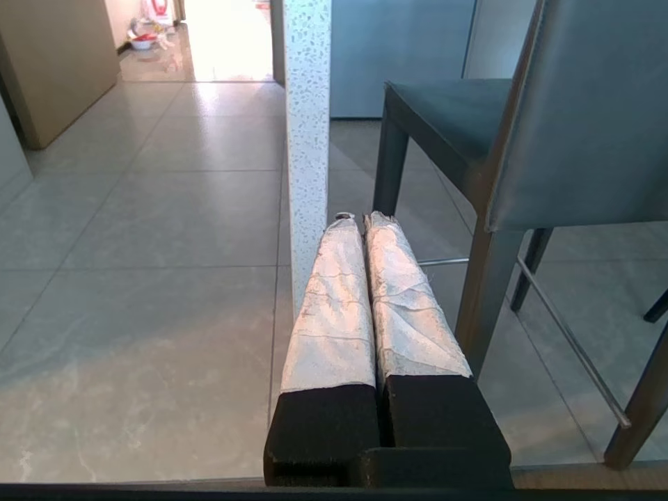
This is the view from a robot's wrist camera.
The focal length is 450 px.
- how far between the surface at (168,142) and the grey floor tiles located at (153,229)
Use cm. Digits only.
= 68.6
- What depth does the camera see the grey floor tiles located at (153,229) at (cm)? Digits only.
= 138.9
- i need the depth for the surface at (191,448)
Use cm. Digits only.
= 81.6
- How far back from the lens is the surface at (509,394) (cm)? Digits only.
= 94.0
- Estimate the distance between the camera and the surface at (168,142). Use cm. Digits only.
= 192.9
